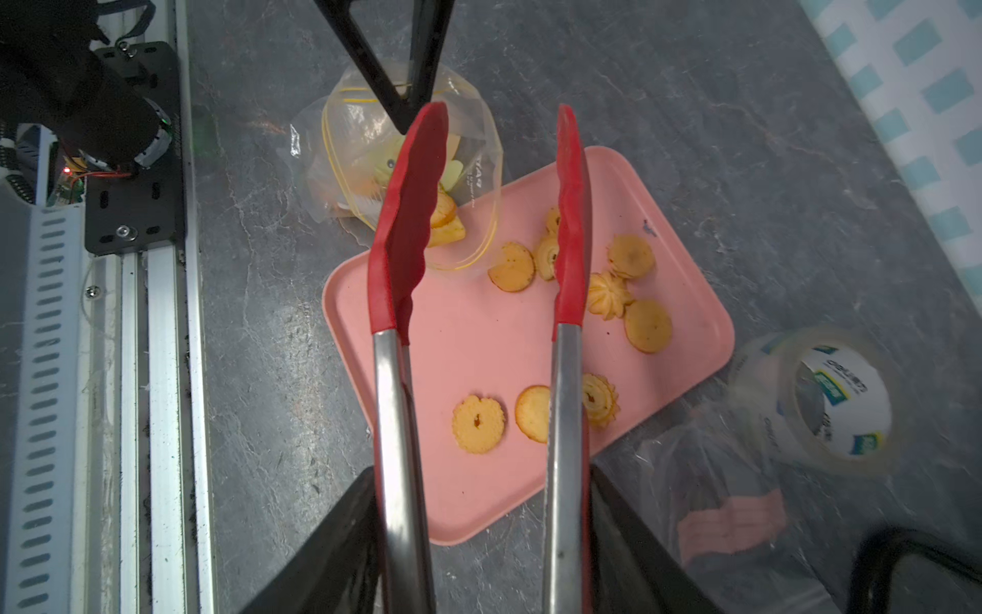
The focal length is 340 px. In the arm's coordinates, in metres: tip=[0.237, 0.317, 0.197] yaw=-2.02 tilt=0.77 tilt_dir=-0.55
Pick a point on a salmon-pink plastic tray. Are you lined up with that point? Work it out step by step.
Salmon-pink plastic tray: at (478, 331)
Going straight down, the gripper lands at: (462, 441)
Error right in the image: about 0.012 m
Error up in the image: about 0.081 m
Image right, in the arm's axes = (cos(yaw), sin(yaw)) = (cos(-2.02), sin(-2.02)) = (-0.434, -0.901)
Image up, in the arm's axes = (-sin(yaw), cos(yaw)) = (0.901, -0.434)
Move = error right * image right + error up * image up = 0.012 * (-0.434, -0.901) + 0.081 * (0.901, -0.434) = (0.068, -0.046) m
Target = tip + move = (0.237, 0.317) + (0.068, -0.046) = (0.305, 0.271) m
Distance to move = sqrt(0.068^2 + (-0.046)^2) = 0.082 m
Lined up (within 0.02 m)? 0.082 >= 0.02, so no
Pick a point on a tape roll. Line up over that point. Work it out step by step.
Tape roll: at (854, 436)
Going straight down, the gripper lands at: (462, 441)
Error right in the image: about 0.306 m
Error up in the image: about 0.005 m
Image right, in the arm's axes = (cos(yaw), sin(yaw)) = (cos(-2.02), sin(-2.02)) = (-0.434, -0.901)
Image up, in the arm's axes = (-sin(yaw), cos(yaw)) = (0.901, -0.434)
Move = error right * image right + error up * image up = 0.306 * (-0.434, -0.901) + 0.005 * (0.901, -0.434) = (-0.128, -0.278) m
Target = tip + move = (0.237, 0.317) + (-0.128, -0.278) = (0.109, 0.039) m
Distance to move = sqrt((-0.128)^2 + (-0.278)^2) = 0.306 m
Already lined up (within 0.02 m)? 0.306 >= 0.02, so no
